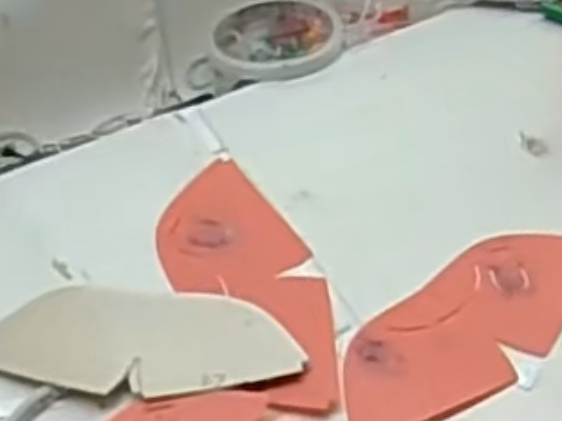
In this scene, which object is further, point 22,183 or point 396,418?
point 22,183

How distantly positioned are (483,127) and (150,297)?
232 millimetres

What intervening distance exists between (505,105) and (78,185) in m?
0.260

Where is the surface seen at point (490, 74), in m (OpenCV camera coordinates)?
(0.134, -0.087, 0.700)

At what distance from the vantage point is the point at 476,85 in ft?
2.272

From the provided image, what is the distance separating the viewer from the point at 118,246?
23.41 inches

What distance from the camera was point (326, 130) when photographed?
66.5 cm

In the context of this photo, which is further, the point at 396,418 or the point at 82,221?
the point at 82,221

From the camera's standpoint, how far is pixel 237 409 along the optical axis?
507 millimetres

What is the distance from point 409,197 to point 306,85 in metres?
0.117

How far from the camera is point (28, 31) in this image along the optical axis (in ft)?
2.318

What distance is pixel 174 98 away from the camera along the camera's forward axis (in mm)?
754

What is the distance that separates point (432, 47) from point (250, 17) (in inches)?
5.07

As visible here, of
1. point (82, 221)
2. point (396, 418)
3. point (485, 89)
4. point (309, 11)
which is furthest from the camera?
point (309, 11)

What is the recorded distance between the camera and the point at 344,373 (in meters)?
0.523

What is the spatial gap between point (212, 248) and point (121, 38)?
21.1 centimetres

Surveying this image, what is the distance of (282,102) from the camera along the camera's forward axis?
68.4cm

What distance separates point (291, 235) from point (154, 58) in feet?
0.692

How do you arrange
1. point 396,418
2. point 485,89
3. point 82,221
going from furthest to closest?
1. point 485,89
2. point 82,221
3. point 396,418

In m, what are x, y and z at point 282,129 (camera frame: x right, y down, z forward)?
(0.001, -0.049, 0.664)

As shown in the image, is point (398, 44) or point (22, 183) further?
point (398, 44)

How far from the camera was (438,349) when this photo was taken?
0.536 m

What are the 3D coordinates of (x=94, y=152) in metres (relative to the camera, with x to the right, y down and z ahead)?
(-0.109, -0.034, 0.659)
